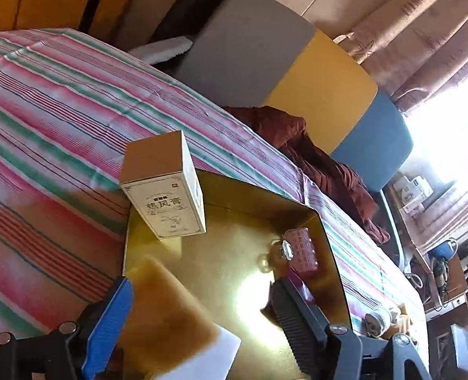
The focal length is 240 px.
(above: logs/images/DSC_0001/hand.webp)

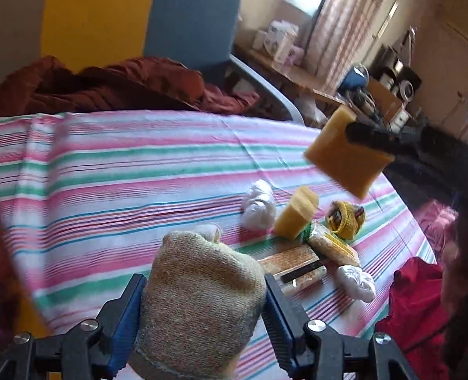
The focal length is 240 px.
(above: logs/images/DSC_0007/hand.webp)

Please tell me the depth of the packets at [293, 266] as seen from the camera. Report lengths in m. About 0.260 metres from the camera.
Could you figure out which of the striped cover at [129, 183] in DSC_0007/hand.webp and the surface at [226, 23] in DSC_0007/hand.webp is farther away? The surface at [226, 23] in DSC_0007/hand.webp is farther.
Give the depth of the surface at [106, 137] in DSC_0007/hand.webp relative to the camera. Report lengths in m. Somewhere near 0.312 metres.
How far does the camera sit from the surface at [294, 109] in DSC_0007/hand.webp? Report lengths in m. I'd estimate 0.759 metres.
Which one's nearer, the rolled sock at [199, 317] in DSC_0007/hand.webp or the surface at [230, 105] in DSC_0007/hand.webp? The rolled sock at [199, 317] in DSC_0007/hand.webp, it seems.
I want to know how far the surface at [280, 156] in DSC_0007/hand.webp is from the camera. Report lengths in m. 0.464 metres or so.
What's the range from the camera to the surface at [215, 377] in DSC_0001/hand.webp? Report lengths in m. It's 0.157 metres away.
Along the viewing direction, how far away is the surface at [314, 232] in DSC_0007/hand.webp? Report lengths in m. Approximately 0.314 metres.
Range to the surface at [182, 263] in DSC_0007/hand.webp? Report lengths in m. Roughly 0.095 metres.
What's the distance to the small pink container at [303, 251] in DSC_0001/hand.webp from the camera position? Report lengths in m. The depth is 0.313 metres.
